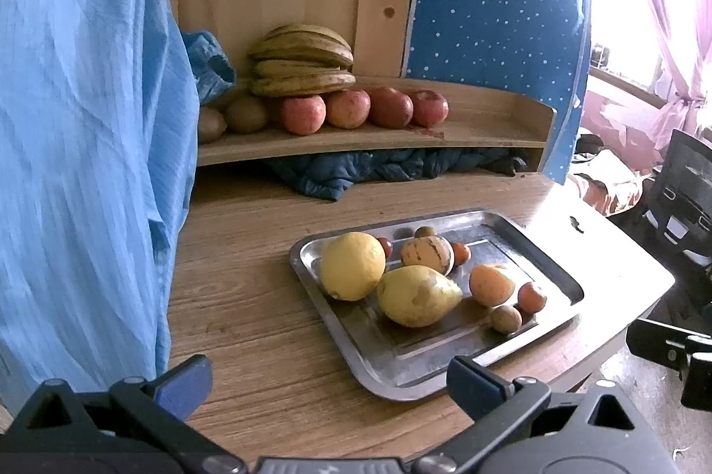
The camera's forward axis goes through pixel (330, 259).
The camera defines the axes x right, y down, z forward. What's the position of the yellow pear relative to it in mm? (67, 21, 275)
quick one: x, y, z of the striped melon from the camera in mm? axes x right, y down, z forward. (88, -12, 328)
From the gripper camera's point of view, where exactly is the lemon? Please answer with x, y, z in mm using the axes x right, y down, z forward. (18, -1, 298)
